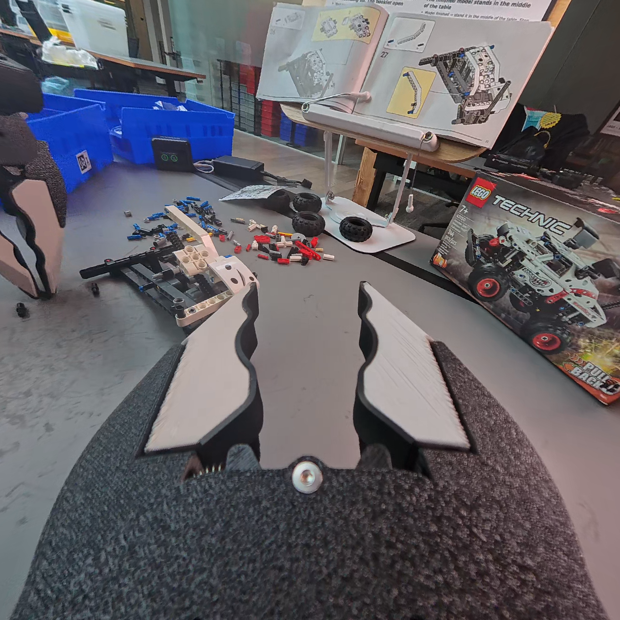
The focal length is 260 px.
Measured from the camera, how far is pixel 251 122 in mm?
4712

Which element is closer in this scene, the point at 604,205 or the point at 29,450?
the point at 29,450

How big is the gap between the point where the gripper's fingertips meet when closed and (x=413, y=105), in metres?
0.35

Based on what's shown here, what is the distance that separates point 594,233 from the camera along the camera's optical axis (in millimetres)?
244

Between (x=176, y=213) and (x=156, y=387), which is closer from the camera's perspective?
(x=156, y=387)

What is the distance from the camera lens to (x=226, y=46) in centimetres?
420.1

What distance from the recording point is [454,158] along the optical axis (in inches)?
13.66

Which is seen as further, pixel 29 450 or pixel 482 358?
pixel 482 358

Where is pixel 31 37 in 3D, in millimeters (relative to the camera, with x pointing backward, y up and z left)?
(-2946, 3082, 3158)

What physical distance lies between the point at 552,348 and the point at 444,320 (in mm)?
108

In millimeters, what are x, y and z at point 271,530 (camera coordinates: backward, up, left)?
(-45, -38, 7)

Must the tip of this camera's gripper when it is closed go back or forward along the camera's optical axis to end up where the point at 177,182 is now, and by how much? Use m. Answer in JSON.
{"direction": "forward", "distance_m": 0.381}

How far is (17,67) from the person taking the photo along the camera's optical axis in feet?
0.51

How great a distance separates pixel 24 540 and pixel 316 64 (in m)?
0.57

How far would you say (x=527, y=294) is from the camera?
0.30m

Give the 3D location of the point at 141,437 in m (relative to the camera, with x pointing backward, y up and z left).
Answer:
(-0.062, -0.031, 0.040)

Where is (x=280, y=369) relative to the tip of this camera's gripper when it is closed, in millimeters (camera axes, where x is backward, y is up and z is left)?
(-79, -67, 27)

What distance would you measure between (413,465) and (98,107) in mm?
731

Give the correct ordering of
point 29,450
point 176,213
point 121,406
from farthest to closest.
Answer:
point 176,213 > point 29,450 > point 121,406

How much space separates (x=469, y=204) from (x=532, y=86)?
3.55 meters

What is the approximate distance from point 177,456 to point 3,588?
6.21 inches

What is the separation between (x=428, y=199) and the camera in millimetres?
3281

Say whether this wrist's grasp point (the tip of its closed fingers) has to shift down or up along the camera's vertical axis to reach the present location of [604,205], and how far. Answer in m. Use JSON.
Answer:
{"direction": "up", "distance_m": 0.090}

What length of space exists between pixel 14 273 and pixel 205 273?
167mm

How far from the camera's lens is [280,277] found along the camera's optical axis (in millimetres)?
338

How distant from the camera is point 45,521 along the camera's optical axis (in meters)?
0.14

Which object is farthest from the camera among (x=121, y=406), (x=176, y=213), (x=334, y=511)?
(x=176, y=213)
